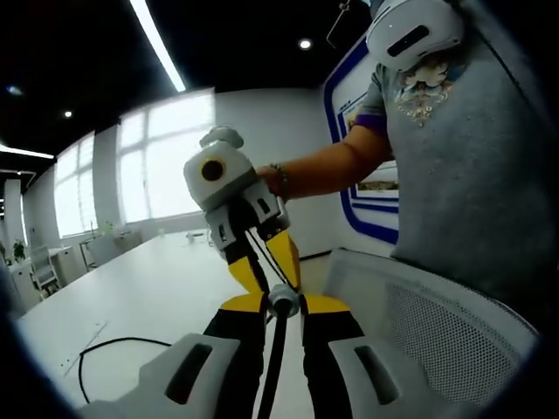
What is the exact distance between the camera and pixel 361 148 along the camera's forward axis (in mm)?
337

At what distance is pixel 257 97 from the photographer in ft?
7.845

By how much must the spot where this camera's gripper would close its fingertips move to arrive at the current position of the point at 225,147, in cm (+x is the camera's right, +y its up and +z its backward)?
(-6.1, 12.3, -6.1)

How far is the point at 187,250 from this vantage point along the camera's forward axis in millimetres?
1089

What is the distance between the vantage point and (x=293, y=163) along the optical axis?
320mm

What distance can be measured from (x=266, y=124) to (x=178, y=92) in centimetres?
159.8

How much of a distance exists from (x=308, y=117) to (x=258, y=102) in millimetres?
789

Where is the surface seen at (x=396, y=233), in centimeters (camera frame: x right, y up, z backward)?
(109.0, -21.6, -150.9)

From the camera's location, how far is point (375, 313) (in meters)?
0.230

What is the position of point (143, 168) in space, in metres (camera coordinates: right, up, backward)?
(-2.177, 0.662, -2.275)

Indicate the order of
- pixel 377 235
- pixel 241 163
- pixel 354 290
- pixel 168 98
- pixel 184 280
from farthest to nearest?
1. pixel 168 98
2. pixel 377 235
3. pixel 184 280
4. pixel 354 290
5. pixel 241 163

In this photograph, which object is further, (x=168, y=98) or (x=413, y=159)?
(x=168, y=98)

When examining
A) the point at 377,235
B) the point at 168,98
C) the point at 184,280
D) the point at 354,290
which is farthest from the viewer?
the point at 168,98

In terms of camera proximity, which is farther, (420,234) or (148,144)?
(148,144)

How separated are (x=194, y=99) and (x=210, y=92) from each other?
0.275 metres

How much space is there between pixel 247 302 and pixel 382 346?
0.233ft

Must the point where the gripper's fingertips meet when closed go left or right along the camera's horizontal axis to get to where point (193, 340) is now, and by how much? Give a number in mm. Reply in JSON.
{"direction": "left", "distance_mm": 38}

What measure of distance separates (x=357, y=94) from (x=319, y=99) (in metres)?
0.999

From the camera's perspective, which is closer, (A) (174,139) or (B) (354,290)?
(B) (354,290)

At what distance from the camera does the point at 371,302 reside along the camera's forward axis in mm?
244

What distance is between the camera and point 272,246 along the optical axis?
15.2 cm

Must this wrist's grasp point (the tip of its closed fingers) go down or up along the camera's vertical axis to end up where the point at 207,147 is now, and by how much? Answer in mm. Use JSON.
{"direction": "up", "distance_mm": 124}

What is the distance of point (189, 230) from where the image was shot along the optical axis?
7.901 feet

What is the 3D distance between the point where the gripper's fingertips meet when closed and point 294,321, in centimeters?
30.0

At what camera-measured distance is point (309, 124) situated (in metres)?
2.497

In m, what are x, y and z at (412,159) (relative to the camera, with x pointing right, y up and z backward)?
(0.179, 0.070, -0.199)

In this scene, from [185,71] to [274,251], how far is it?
3055 mm
